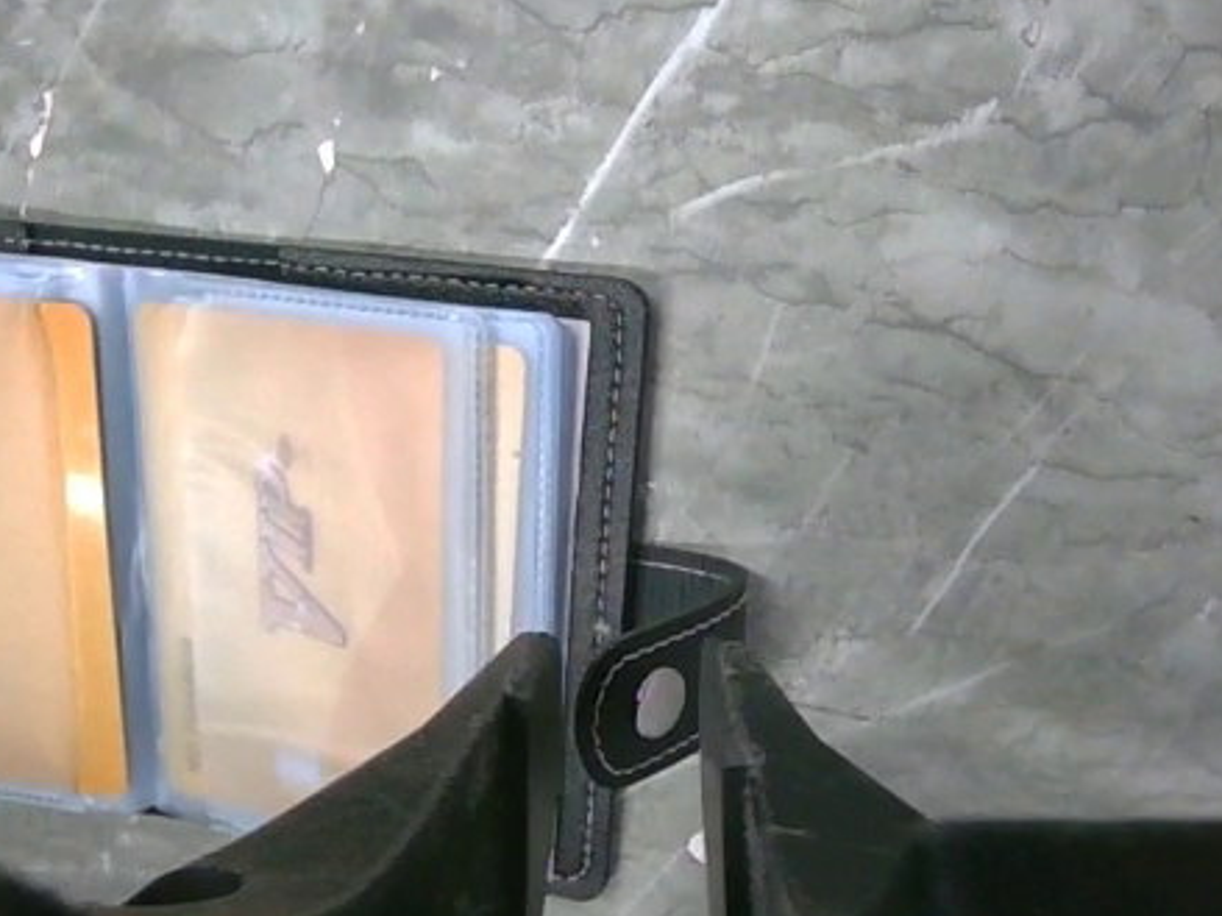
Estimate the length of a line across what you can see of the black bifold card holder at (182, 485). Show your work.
Physical span ≈ 10.0 cm
Edge pixels: (185, 815), (242, 244)
Span in the image = √((242 − 185)² + (815 − 244)²) = 574 px
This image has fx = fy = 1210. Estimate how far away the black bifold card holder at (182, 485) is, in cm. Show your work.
Depth = focal length × physical span ÷ span in the image = 1210 × 10.0 ÷ 574 = 21.1 cm
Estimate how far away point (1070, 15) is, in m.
0.16
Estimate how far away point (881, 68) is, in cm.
16.4
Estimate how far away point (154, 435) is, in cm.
19.3
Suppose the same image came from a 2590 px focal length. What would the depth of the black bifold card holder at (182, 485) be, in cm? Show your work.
Depth = focal length × physical span ÷ span in the image = 2590 × 10.0 ÷ 574 = 45.1 cm
